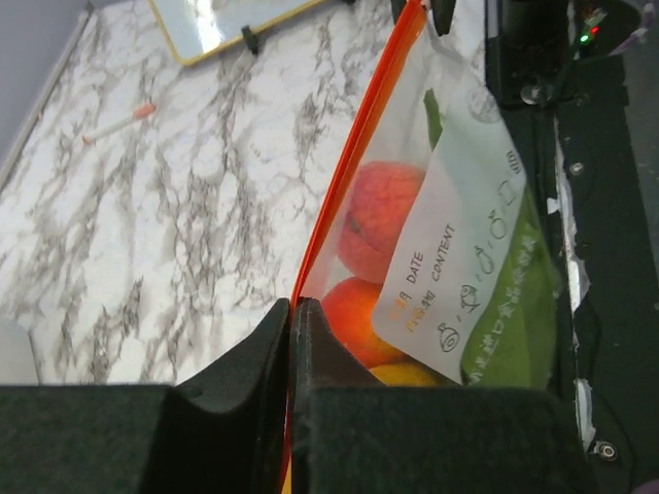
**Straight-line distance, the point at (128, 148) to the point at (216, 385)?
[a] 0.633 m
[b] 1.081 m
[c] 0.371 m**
a

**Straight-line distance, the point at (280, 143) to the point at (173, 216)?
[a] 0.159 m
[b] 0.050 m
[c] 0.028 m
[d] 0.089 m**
a

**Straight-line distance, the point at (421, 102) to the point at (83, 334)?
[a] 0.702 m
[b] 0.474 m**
b

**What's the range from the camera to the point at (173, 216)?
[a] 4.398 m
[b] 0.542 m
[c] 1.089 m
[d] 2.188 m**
b

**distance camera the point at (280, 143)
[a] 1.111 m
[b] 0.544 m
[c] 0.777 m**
b

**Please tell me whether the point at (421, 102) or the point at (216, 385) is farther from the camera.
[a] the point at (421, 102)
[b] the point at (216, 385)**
a

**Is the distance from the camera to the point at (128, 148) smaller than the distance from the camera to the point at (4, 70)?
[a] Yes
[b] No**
a

